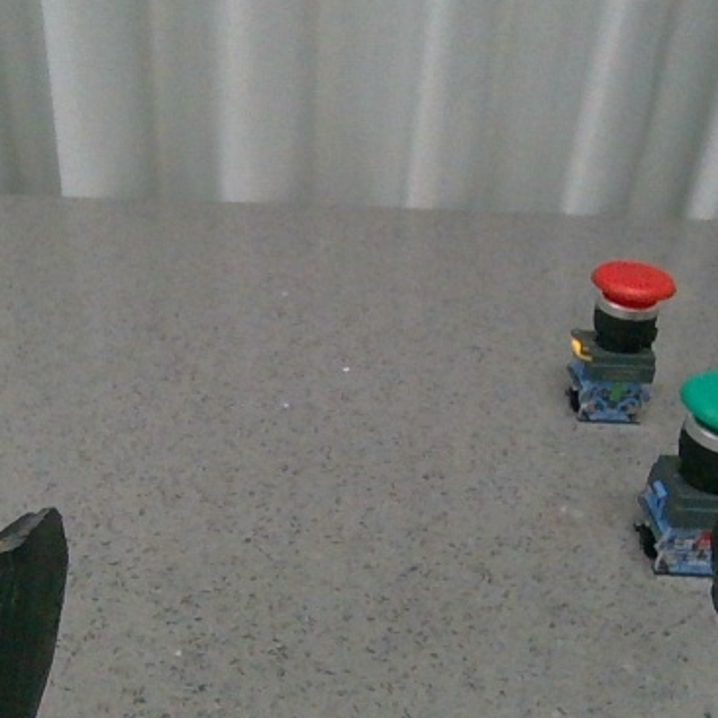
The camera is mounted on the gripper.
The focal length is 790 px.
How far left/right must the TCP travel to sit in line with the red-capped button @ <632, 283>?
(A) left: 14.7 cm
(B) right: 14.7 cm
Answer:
(B) right: 14.7 cm
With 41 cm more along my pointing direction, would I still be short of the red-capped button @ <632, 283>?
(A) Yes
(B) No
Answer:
(B) No
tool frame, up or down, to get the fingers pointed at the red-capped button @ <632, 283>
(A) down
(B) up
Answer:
(A) down
